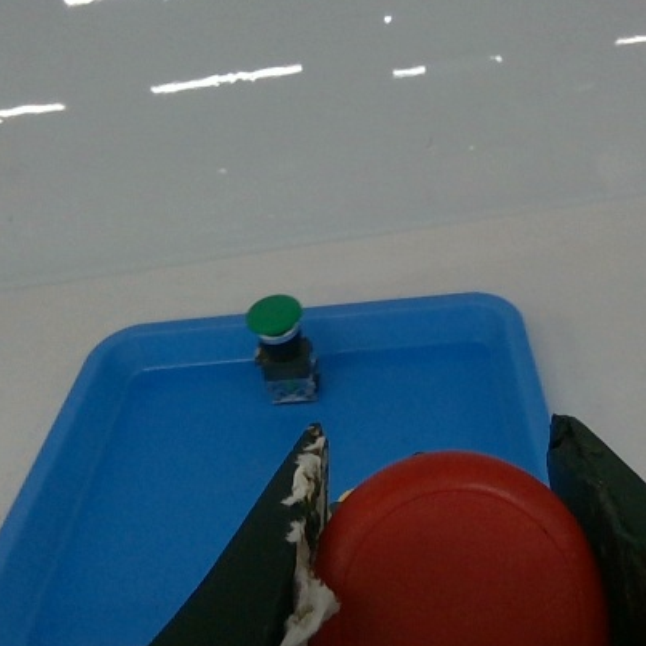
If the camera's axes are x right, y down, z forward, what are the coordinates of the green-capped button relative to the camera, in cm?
(-7.2, 0.6, 42.1)

